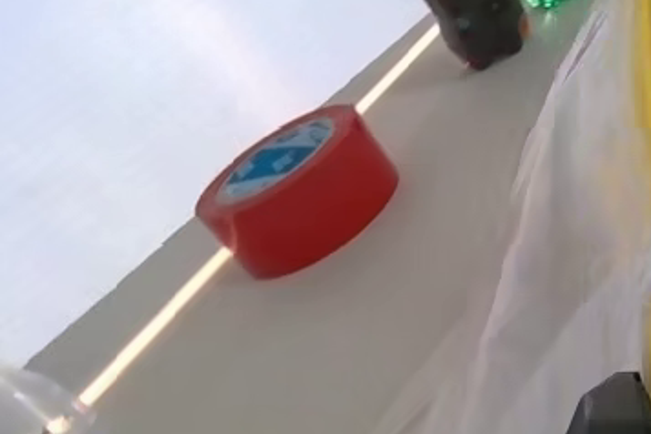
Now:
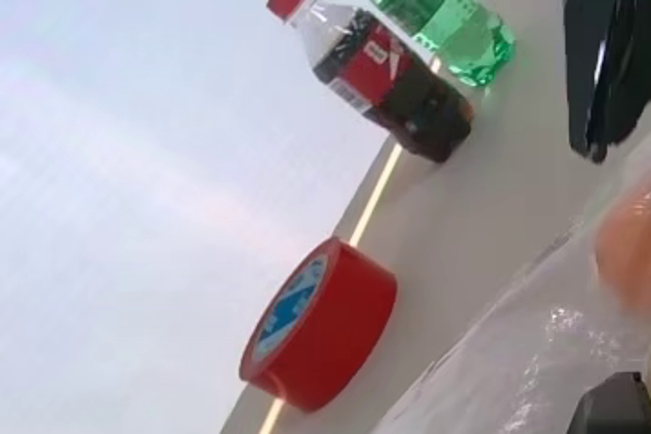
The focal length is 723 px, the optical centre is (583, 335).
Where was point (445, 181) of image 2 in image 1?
[473, 91]
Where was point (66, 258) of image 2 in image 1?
[27, 15]
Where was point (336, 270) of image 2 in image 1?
[343, 141]
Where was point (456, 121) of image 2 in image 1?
[510, 34]
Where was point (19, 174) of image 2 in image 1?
out of view
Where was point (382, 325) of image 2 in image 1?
[369, 215]
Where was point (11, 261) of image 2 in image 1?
out of view
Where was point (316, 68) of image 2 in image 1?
out of view
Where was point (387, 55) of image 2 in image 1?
out of view
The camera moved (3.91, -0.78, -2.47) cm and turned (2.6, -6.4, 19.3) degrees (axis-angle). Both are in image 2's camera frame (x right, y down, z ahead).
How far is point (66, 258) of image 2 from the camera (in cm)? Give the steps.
In image 1: (27, 15)
Lens distortion: too large to triangulate
Estimated depth ≈ 67.0 cm
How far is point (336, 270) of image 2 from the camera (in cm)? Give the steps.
In image 1: (343, 141)
Lens distortion: small
Corrected for the turn = (343, 141) rotated by (-2.6, 6.4, -19.3) degrees = (387, 254)
Disparity in x = 387 - 336 = 51 px
Pixels from centre = 387 - 583 = -196 px
Depth = (focal length * move right - pixels from centre * move ahead) / disparity = (723 * 3.91 - (-196) * (-2.47)) / 51 = (2826.93 - 484.12) / 51 = 2342.81 / 51 = 45.9 cm
